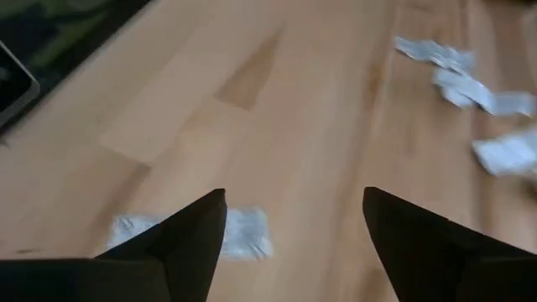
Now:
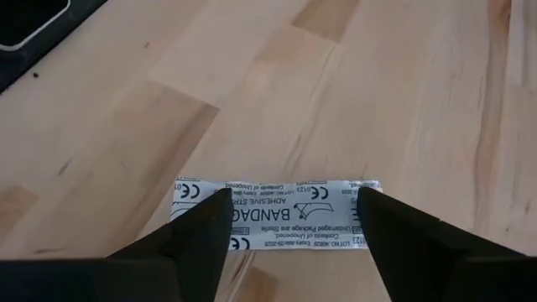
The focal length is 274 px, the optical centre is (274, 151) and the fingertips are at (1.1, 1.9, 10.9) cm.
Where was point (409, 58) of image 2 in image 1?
[301, 124]
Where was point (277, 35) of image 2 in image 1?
[201, 106]
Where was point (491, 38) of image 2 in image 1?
[363, 107]
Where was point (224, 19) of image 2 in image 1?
[161, 97]
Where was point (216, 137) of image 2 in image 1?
[147, 190]
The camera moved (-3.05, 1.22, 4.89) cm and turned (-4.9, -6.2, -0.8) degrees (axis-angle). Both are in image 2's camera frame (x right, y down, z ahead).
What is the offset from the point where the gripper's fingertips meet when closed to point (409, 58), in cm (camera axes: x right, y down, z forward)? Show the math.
Same point in image 1: (301, 124)
Lens distortion: small
Corrected for the turn = (301, 124) rotated by (4.9, 6.2, 0.8) degrees = (332, 100)
Shift in x = 332 - 409 = -77 px
Pixels from centre = 332 - 274 = 58 px
Depth = (focal length · move right - pixels from centre · move ahead) / shift = (274 · (-3.05) - 58 · 4.89) / (-77) = (-835.7 - 283.62) / (-77) = -1119.32 / (-77) = 14.5 cm
Right of the camera = (x - centre x) · depth / focal length = (409 - 274) · 14.5 / 274 = 7.1 cm
Down from the camera = (y - centre y) · depth / focal length = (58 - 151) · 14.5 / 274 = -4.9 cm
Offset = (right, down, depth) - fingertips = (7.1, -4.9, 14.5) - (1.1, 1.9, 10.9) = (6.0, -6.8, 3.6) cm
Between the fingers? no
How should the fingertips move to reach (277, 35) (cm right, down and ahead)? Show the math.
Same point in image 1: (201, 106)
Lens distortion: small
Corrected for the turn = (201, 106) rotated by (4.9, 6.2, 0.8) degrees = (232, 82)
Shift in y = 82 - 35 = 47 px
Pixels from centre = 82 - 151 = -69 px
Depth = (focal length · move down - pixels from centre · move ahead) / shift = (274 · 1.22 - (-69) · 4.89) / 47 = (334.28 - (-337.41)) / 47 = 671.69 / 47 = 14.3 cm
Right of the camera = (x - centre x) · depth / focal length = (277 - 274) · 14.3 / 274 = 0.2 cm
Down from the camera = (y - centre y) · depth / focal length = (35 - 151) · 14.3 / 274 = -6.1 cm
Offset = (right, down, depth) - fingertips = (0.2, -6.1, 14.3) - (1.1, 1.9, 10.9) = (-0.9, -8.0, 3.4) cm
Between the fingers? no
